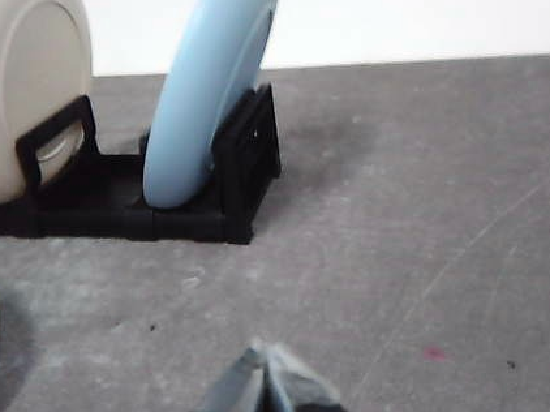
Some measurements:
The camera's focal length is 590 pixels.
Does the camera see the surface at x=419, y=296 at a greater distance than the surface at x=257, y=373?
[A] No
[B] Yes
B

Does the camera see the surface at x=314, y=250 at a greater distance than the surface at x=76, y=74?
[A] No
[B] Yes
A

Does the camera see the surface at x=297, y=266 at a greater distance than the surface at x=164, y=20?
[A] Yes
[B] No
B

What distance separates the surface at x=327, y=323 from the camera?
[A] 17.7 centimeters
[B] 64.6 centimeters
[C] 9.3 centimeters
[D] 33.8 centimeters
D

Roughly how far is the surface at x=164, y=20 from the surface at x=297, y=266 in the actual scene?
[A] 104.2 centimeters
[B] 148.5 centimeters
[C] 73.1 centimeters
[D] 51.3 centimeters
D

